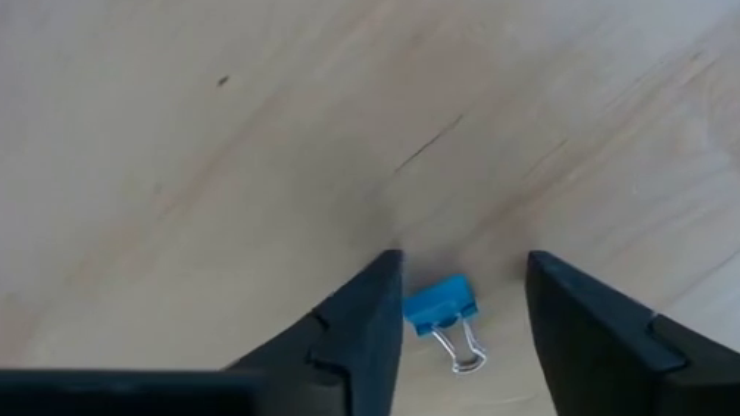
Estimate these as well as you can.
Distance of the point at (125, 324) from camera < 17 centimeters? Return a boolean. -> true
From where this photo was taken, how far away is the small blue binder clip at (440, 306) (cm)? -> The depth is 9.5 centimeters.
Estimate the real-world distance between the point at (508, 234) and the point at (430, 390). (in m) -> That's roughly 0.041 meters.
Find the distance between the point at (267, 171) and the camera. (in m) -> It's 0.092 meters away.
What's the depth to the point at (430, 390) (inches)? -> Somewhere near 4.2 inches.
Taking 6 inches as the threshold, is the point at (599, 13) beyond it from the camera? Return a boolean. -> false
